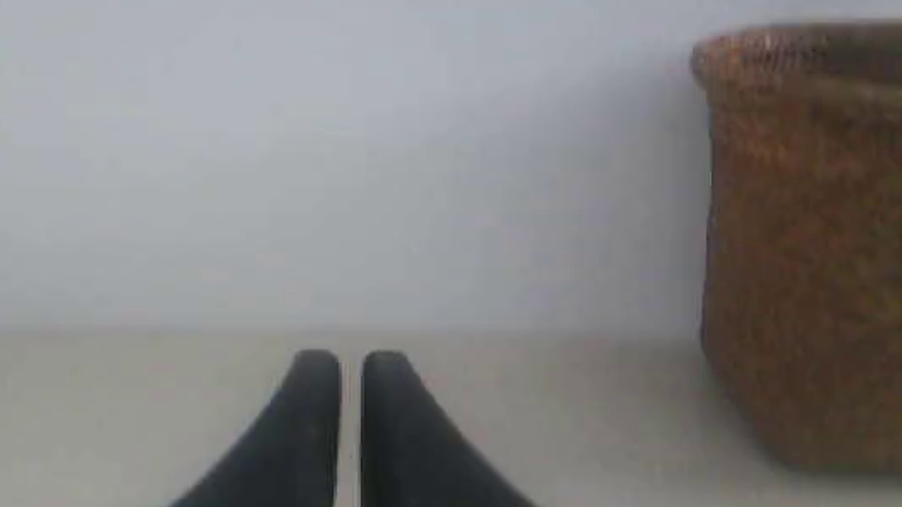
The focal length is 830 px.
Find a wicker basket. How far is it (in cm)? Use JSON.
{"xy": [805, 303], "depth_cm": 49.1}
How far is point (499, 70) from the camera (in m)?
0.652
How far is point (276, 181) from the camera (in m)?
0.688
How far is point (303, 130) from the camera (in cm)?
67.3
